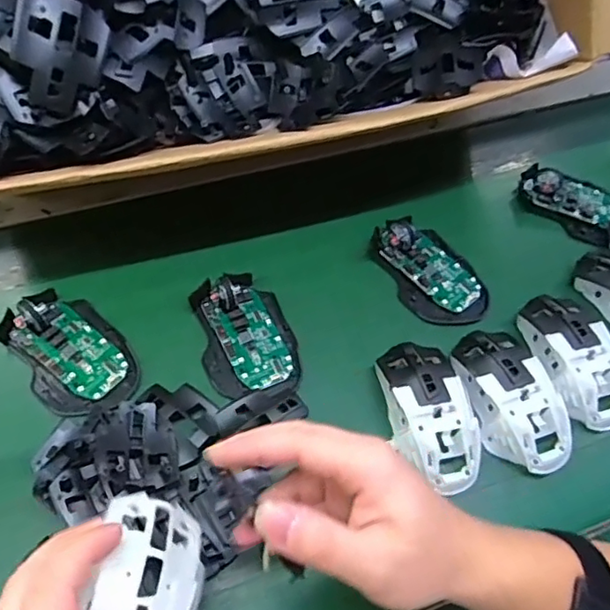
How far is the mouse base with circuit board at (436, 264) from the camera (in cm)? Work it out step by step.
Edge pixels: (376, 227), (477, 321)
True size ~ 12.0 cm
Size in pixels = sqrt((477 - 376)**2 + (321 - 227)**2) = 138 px
Focal length ~ 580 px
Depth = focal length * true size / size in pixels = 580 * 12.0 / 138 = 50.4 cm
